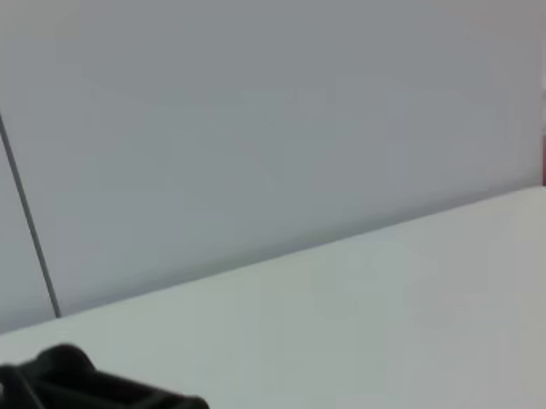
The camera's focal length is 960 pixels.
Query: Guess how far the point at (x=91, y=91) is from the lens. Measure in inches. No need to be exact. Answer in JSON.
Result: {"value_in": 25}
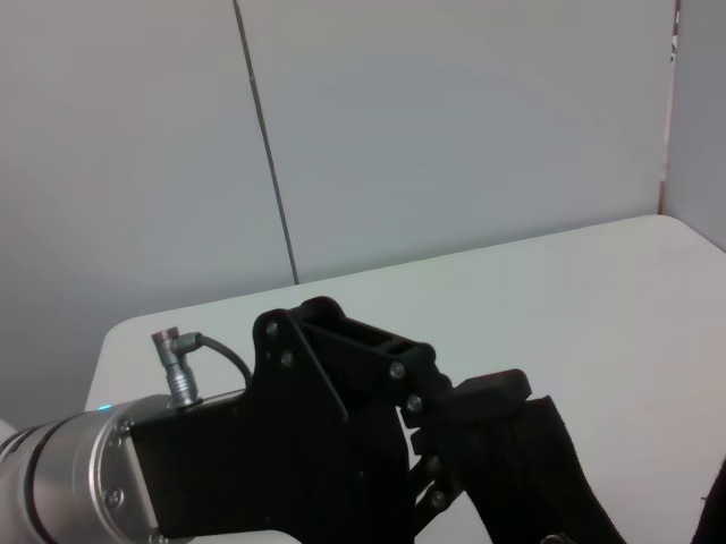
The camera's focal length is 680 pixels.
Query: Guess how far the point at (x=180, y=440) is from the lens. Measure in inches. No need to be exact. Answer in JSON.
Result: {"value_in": 7}
